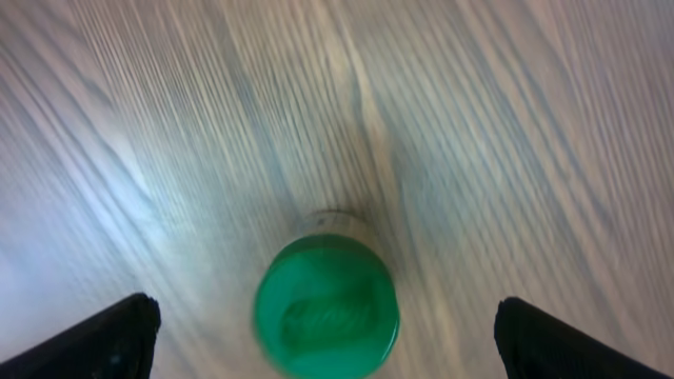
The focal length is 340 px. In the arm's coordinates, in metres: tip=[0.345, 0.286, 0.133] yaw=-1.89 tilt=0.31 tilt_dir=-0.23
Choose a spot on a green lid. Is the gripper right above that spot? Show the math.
Green lid: pixel (326, 316)
Spot straight below the gripper: (337, 257)
Offset right in the picture: about -0.004 m
Offset up in the picture: about -0.025 m
Picture right, in the arm's axes = (cos(yaw), sin(yaw)) = (cos(-1.89), sin(-1.89)) = (-0.314, -0.949)
Picture up, in the arm's axes = (-sin(yaw), cos(yaw)) = (0.949, -0.314)
Move = offset right * picture right + offset up * picture up = -0.004 * (-0.314, -0.949) + (-0.025) * (0.949, -0.314) = (-0.022, 0.012) m
Target = tip + move = (0.345, 0.286) + (-0.022, 0.012) = (0.323, 0.298) m
Distance to move = sqrt((-0.022)^2 + 0.012^2) = 0.025 m
Lined up (within 0.02 m)? 0.025 >= 0.02, so no
